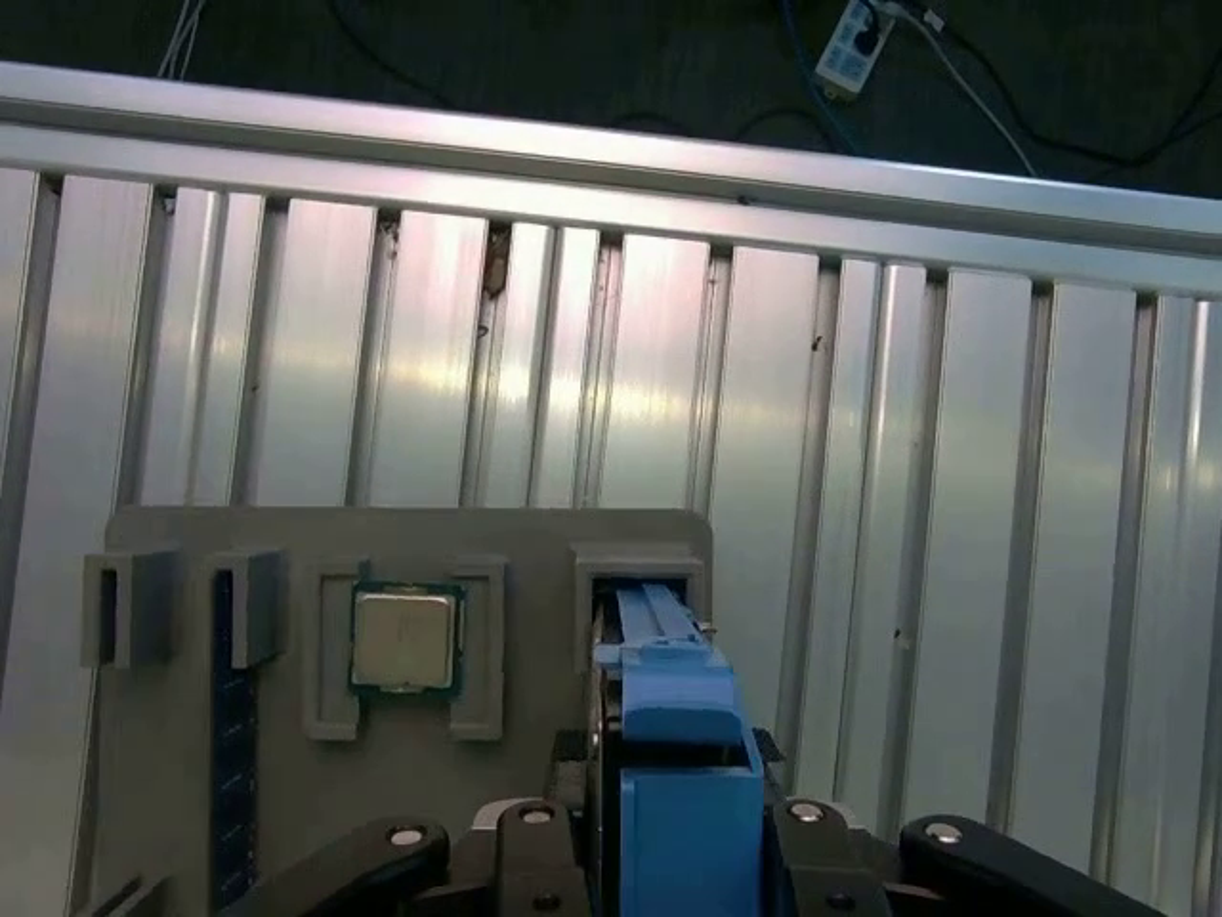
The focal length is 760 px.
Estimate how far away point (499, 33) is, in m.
1.125
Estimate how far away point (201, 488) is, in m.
0.262
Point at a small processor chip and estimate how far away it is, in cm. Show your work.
Pixel: (405, 621)
Edge pixels: (403, 691), (408, 584)
Size in pixels = √((408 - 403)² + (691 - 584)²) = 107 px
Physical size ≈ 3.4 cm
Distance from the camera = focal length × physical size / size in pixels = 760 × 3.4 / 107 = 24.1 cm
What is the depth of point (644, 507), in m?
0.268
